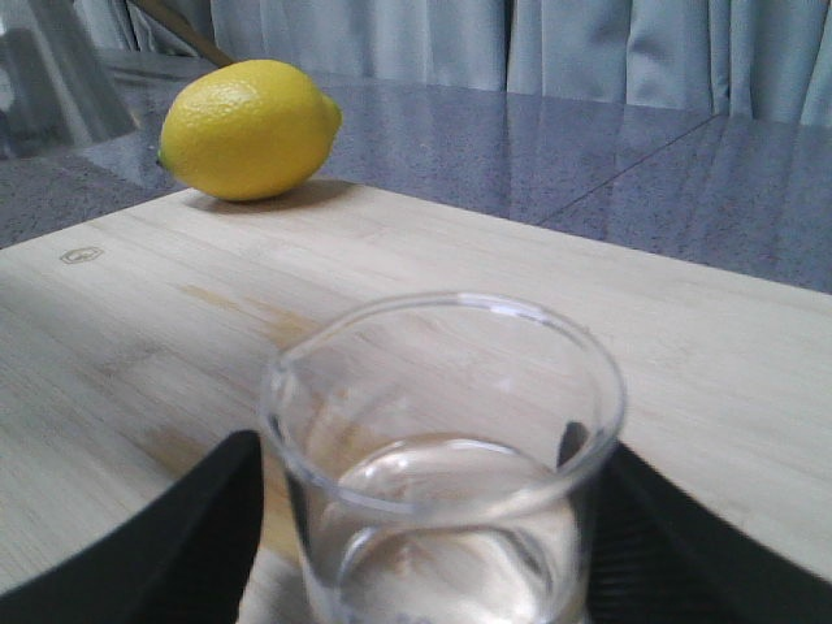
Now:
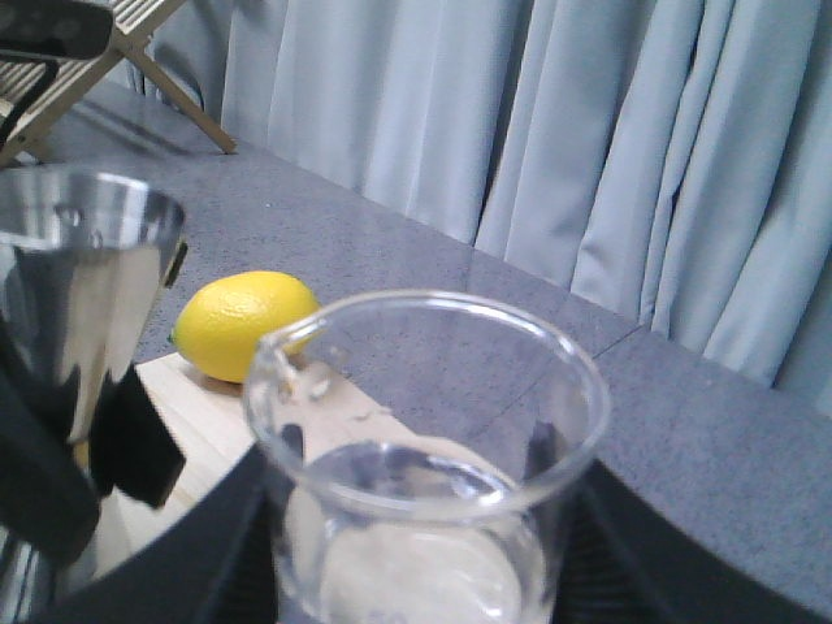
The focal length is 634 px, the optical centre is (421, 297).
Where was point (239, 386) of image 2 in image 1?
[251, 205]
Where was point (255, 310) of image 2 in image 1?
[243, 94]
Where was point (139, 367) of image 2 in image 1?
[134, 209]
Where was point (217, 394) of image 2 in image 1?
[230, 214]
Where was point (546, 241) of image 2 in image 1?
[587, 54]
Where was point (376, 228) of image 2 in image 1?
[394, 96]
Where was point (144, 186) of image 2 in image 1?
moved
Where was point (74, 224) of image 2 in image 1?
out of view
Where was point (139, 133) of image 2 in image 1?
[141, 75]
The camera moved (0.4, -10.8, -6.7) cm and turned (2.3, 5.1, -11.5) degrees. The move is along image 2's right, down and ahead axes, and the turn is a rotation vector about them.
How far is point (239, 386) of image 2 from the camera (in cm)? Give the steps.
Match in image 1: (251, 205)
Lens distortion: small
With the camera's turn undone = (251, 205) rotated by (-2.3, -5.1, 11.5) degrees = (210, 190)
Shift in y = 190 - 386 = -196 px
Pixels from centre = 190 - 297 = -107 px
Depth = (focal length * move down - pixels from centre * move ahead) / shift = (634 * (-10.8) - (-107) * (-6.7)) / (-196) = (-6847.2 - 716.9) / (-196) = -7564.1 / (-196) = 38.6 cm
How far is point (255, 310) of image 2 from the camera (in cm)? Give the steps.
Match in image 1: (243, 94)
Lens distortion: small
With the camera's turn undone = (243, 94) rotated by (-2.3, -5.1, 11.5) degrees = (226, 79)
Shift in y = 79 - 310 = -231 px
Pixels from centre = 79 - 297 = -218 px
Depth = (focal length * move down - pixels from centre * move ahead) / shift = (634 * (-10.8) - (-218) * (-6.7)) / (-231) = (-6847.2 - 1460.6) / (-231) = -8307.8 / (-231) = 36.0 cm
